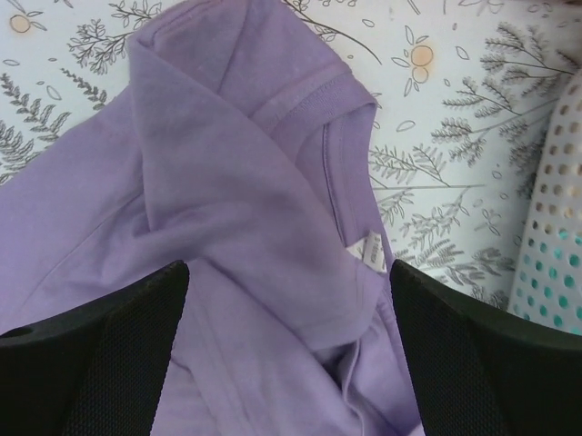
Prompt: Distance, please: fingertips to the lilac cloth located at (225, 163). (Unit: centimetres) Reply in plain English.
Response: The lilac cloth located at (225, 163) is 6.1 centimetres away.

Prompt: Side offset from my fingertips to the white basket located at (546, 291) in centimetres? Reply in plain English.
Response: For the white basket located at (546, 291): 14.3 centimetres to the right.

